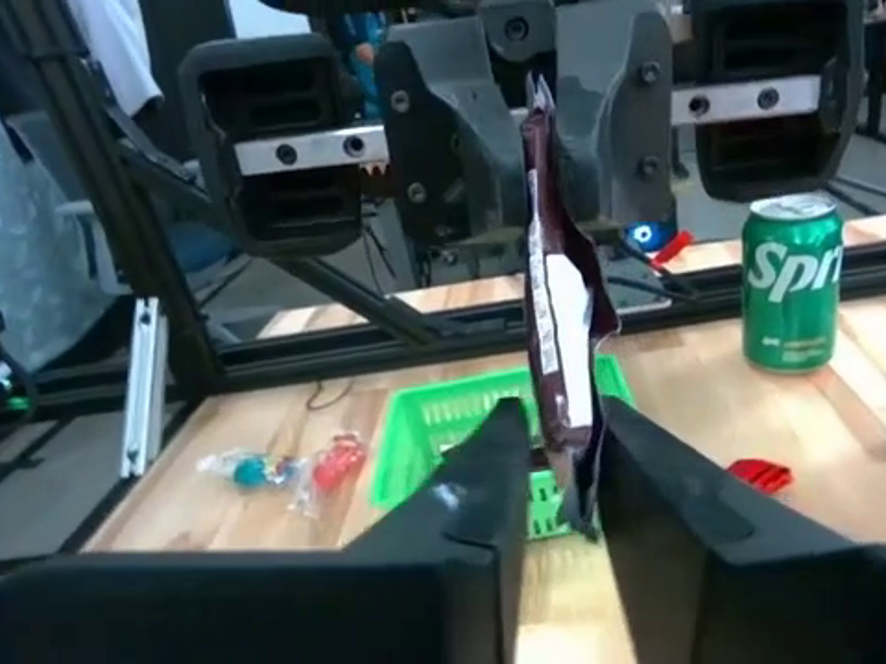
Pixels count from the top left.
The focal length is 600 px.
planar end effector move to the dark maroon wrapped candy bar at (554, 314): Left 0.4 centimetres and up 2.1 centimetres
